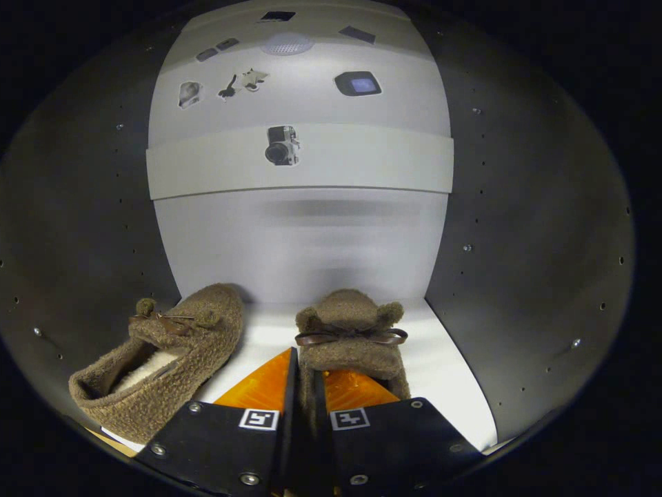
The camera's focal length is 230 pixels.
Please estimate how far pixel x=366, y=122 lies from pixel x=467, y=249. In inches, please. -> 6.7
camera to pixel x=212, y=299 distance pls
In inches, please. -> 7.2
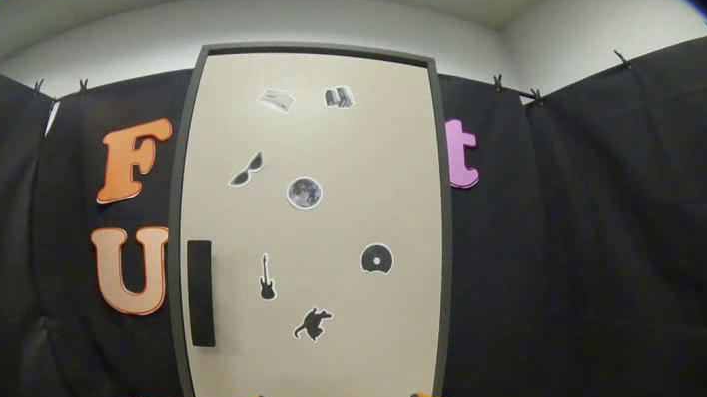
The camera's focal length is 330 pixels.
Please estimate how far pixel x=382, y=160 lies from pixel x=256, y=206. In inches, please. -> 6.8
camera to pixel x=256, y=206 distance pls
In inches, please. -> 14.7
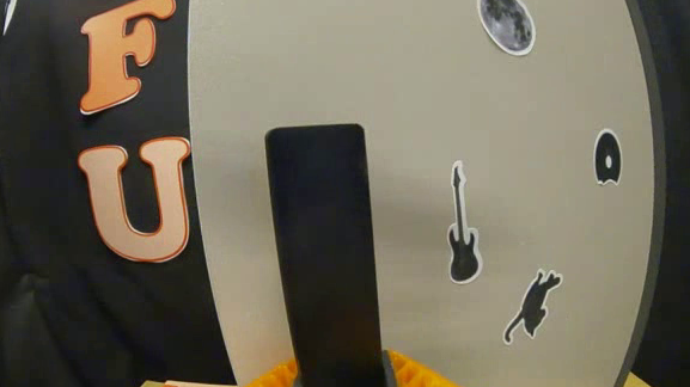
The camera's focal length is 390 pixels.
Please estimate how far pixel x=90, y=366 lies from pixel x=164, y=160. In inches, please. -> 25.2
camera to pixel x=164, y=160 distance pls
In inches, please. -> 28.7
